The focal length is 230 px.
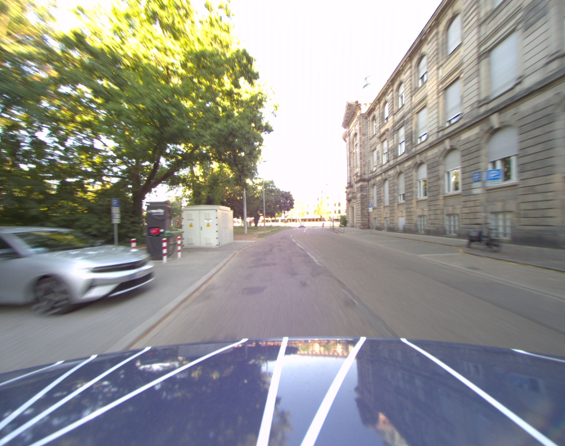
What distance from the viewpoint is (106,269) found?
4198 mm

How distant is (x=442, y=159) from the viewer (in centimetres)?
1572

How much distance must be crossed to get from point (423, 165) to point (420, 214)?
4023 mm

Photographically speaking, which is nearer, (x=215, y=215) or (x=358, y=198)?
(x=215, y=215)

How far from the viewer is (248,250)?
13.6 meters

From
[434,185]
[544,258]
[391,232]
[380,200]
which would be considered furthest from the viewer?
[380,200]

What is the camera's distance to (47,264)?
3967mm

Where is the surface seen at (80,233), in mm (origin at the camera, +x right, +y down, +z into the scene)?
(-8940, 467, 10325)

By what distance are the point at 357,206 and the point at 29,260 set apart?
32216 mm

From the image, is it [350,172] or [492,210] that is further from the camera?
[350,172]

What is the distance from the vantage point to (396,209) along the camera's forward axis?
22.8m

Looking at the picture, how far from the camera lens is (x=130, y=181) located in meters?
15.0

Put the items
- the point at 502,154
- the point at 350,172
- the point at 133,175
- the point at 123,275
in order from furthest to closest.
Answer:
the point at 350,172 → the point at 133,175 → the point at 502,154 → the point at 123,275

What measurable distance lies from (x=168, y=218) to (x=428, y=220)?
17682mm

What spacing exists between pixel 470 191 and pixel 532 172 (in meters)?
3.50

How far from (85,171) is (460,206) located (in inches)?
831

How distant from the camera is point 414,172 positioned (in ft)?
63.3

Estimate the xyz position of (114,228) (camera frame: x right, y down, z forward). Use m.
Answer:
(-9.17, 0.31, 12.72)

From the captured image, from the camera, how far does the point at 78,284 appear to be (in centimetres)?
378

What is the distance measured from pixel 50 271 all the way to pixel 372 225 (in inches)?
1185

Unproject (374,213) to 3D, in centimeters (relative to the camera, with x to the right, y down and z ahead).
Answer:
(1194, -119, 2950)

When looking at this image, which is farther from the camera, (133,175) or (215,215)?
(133,175)

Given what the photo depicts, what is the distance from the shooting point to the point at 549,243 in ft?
29.6
